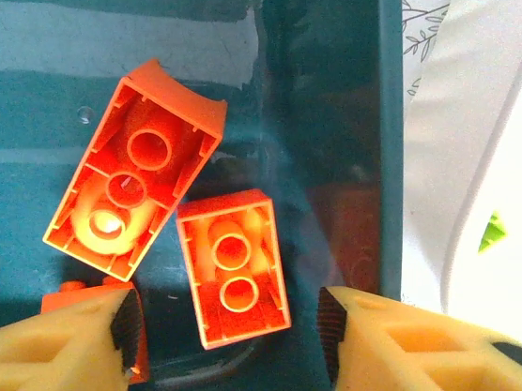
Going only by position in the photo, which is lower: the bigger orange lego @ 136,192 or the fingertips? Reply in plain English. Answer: In the photo, the fingertips appear lower than the bigger orange lego @ 136,192.
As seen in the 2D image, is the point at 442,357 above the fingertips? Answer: No.
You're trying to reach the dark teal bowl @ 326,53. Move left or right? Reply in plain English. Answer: Relative to the end effector, the dark teal bowl @ 326,53 falls on the right.
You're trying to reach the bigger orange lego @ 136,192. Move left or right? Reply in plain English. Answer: Relative to the end effector, the bigger orange lego @ 136,192 falls on the left.
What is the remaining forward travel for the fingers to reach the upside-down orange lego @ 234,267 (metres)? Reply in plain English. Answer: In the gripper's forward direction, the gap from the tips to the upside-down orange lego @ 234,267 measures 0.030 m.
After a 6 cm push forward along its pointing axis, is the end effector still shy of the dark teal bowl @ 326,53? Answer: No
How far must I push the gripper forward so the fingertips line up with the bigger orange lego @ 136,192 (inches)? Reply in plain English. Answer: Counting only the direction the gripper points, the bigger orange lego @ 136,192 is ahead of the jaw tips by 1.3 in.
